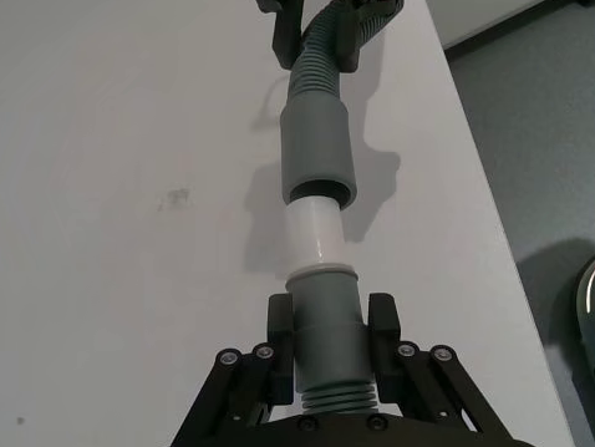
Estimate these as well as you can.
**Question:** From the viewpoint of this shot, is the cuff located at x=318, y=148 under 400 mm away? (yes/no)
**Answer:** Yes.

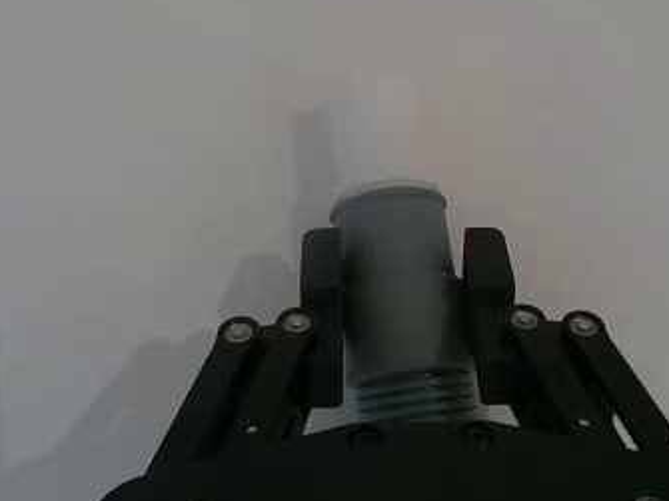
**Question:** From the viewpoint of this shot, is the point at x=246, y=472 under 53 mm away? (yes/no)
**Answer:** No.

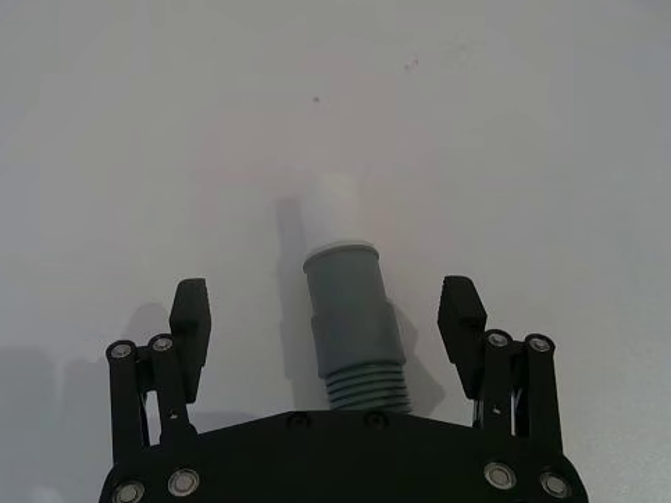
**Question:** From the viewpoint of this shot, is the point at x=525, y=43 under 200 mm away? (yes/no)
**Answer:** No.

